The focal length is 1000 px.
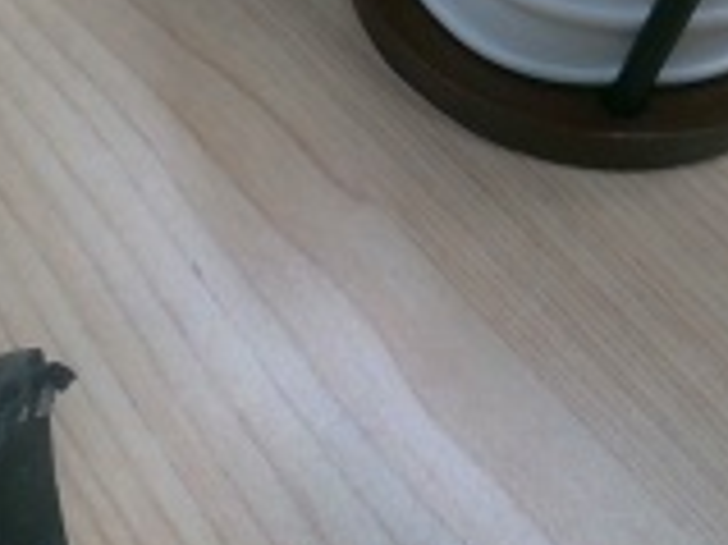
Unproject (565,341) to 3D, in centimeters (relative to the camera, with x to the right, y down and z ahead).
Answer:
(3.6, 1.3, 18.0)

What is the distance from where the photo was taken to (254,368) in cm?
17.5

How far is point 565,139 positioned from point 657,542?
76 mm

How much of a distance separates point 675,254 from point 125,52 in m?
0.117

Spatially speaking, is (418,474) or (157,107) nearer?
(418,474)

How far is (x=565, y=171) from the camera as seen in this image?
7.78 inches

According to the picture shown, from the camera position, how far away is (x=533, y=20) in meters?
0.182

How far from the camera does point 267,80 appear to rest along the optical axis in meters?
0.207

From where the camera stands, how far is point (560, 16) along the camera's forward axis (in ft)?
0.580

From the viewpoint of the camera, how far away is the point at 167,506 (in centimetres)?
16.3

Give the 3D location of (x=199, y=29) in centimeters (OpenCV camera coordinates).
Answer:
(-3.5, -5.1, 21.2)

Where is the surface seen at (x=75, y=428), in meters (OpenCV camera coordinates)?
(-0.050, 0.027, 0.169)

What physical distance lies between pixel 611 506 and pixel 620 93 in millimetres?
74

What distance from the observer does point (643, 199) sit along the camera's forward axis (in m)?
0.195

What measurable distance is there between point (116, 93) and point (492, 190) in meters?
0.078

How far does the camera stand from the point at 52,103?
0.663ft

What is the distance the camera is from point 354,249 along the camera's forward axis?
0.188m

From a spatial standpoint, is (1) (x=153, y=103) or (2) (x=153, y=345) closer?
(2) (x=153, y=345)

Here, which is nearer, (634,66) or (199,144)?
(634,66)

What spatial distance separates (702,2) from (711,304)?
5.3 centimetres

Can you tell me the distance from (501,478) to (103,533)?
0.220 ft
